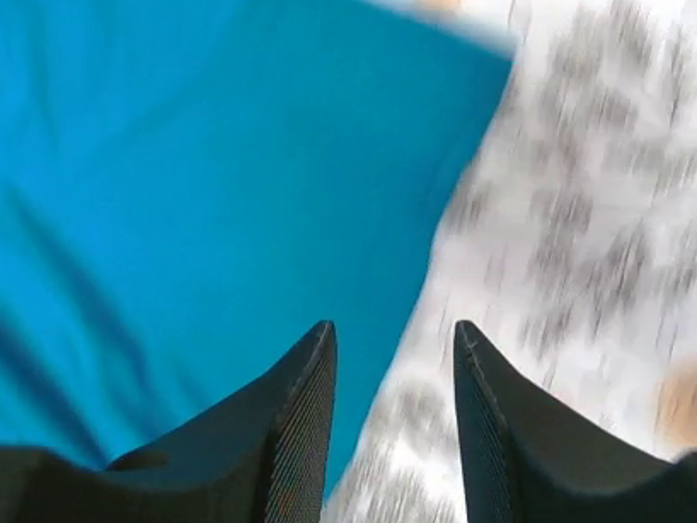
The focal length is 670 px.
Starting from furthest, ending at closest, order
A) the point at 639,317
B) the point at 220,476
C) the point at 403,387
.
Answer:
the point at 403,387
the point at 639,317
the point at 220,476

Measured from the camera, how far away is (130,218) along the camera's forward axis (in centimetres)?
22.9

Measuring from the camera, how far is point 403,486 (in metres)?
0.240

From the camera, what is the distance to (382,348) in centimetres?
22.5

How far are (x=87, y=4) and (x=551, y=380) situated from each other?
0.189 meters

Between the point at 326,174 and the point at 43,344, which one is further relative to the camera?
the point at 43,344

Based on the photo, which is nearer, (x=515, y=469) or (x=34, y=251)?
(x=515, y=469)

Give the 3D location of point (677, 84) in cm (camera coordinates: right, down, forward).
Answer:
(9.1, -4.9, 17.7)

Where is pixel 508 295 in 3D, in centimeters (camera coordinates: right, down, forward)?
(5.1, 1.1, 20.8)

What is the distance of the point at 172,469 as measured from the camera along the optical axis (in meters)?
0.071

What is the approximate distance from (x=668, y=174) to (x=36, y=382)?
0.741 ft

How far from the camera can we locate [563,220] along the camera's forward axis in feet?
0.646

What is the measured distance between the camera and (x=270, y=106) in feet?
0.684

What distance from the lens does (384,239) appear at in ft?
0.698

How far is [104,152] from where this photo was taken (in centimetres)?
22.0

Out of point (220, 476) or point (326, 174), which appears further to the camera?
point (326, 174)

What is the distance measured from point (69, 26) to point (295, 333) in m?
0.121

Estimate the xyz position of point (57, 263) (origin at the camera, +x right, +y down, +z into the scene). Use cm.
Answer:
(-9.6, 0.0, 22.8)

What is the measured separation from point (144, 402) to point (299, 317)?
0.066m

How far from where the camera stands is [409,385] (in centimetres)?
22.7

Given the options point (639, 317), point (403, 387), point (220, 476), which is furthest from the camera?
point (403, 387)

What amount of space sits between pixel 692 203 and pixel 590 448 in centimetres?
13.6

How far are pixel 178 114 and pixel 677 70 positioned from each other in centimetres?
14.9
